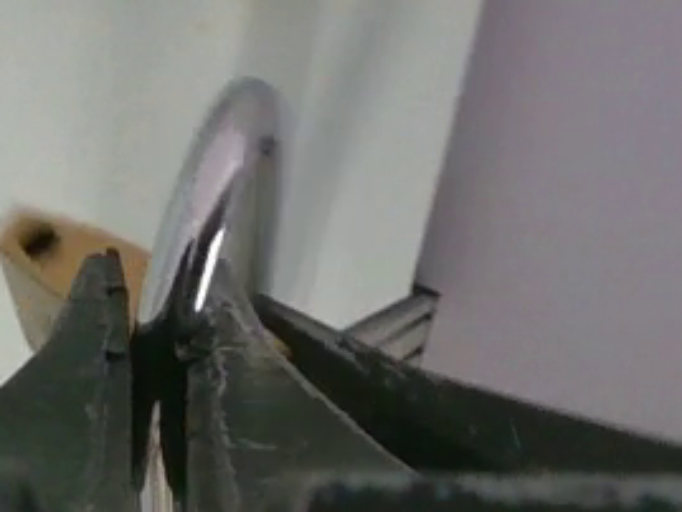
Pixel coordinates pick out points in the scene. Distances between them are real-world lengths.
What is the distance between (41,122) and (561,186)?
20.19 inches

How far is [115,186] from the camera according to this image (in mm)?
438

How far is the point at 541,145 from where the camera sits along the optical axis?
32.28 inches

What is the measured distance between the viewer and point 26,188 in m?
0.39

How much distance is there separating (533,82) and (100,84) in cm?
47.3

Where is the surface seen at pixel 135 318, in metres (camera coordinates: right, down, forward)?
(-0.022, 0.007, 0.117)

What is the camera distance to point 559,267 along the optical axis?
0.83 meters

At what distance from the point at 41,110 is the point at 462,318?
0.54 m

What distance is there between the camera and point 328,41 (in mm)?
570

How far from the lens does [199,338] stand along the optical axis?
0.359ft

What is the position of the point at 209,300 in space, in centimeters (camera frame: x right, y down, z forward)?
(-1.5, 0.5, 12.2)

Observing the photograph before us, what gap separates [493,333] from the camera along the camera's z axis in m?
0.86

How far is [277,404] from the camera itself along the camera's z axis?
0.09 meters

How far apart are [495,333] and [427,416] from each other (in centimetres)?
64.8

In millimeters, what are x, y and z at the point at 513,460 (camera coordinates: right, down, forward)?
(32, 39, 226)

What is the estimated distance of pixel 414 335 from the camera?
85.3cm

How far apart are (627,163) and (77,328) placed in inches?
28.67

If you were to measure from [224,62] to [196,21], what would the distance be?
37 mm
